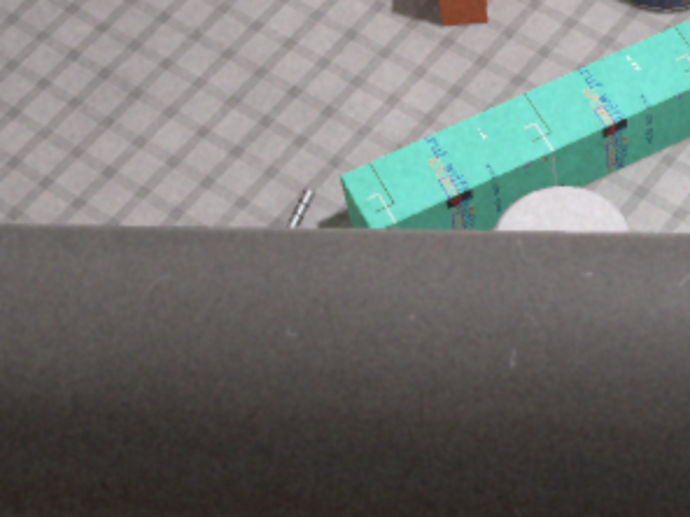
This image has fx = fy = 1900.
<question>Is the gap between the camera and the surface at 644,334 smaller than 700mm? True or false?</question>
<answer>true</answer>
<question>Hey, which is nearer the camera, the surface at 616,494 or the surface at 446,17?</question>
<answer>the surface at 616,494</answer>
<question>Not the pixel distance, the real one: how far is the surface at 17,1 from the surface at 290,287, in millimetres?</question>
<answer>~847mm</answer>
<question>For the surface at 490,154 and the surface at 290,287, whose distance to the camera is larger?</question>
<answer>the surface at 490,154</answer>
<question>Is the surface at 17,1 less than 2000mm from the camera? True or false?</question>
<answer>true</answer>
